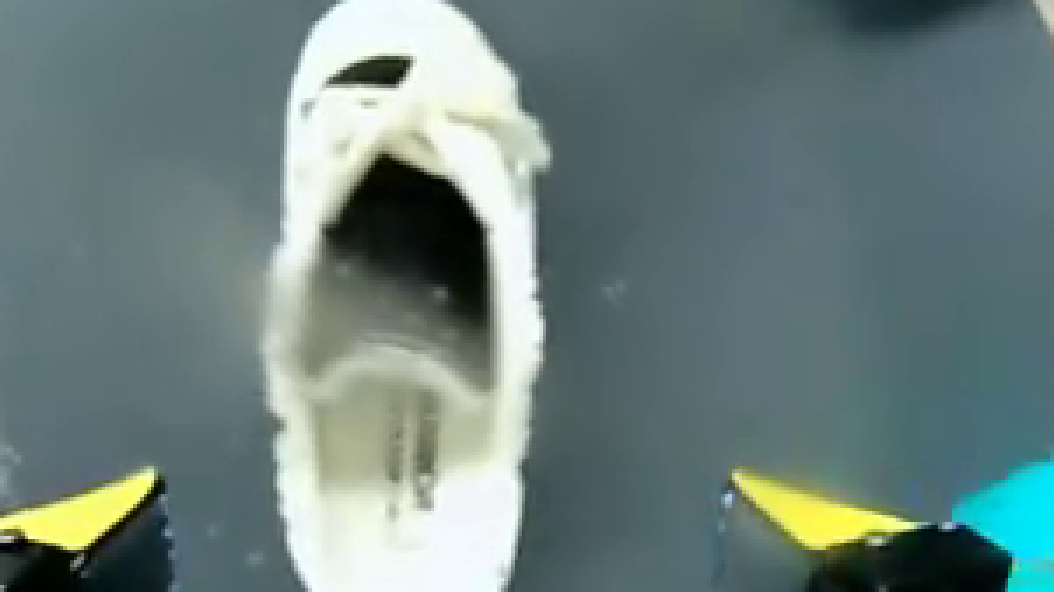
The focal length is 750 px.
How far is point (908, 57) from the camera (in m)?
0.370
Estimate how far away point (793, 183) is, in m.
0.338
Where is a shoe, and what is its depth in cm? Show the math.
Position in the image: (397, 313)
Edge pixels: (264, 313), (539, 346)
Apparent span = sqrt((539 - 264)^2 + (346 - 313)^2) = 277 px
Real span: about 8.3 cm
Depth = focal length * real span / apparent span = 750 * 8.3 / 277 = 22.5 cm
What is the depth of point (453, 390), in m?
0.233
